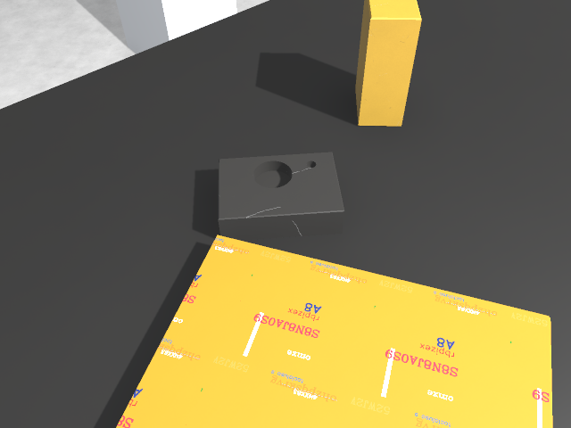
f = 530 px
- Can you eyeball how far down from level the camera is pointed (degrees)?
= 48
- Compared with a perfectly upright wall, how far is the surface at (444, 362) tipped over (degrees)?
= 90
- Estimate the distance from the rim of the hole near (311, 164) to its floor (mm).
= 4
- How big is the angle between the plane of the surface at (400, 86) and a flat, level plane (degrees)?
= 90
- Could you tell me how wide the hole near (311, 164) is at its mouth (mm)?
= 6
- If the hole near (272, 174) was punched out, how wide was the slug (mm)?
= 23
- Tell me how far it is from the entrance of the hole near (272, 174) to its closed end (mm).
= 8
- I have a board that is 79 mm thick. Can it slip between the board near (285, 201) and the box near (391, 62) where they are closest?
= no
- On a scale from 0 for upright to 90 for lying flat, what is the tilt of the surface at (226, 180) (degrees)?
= 90
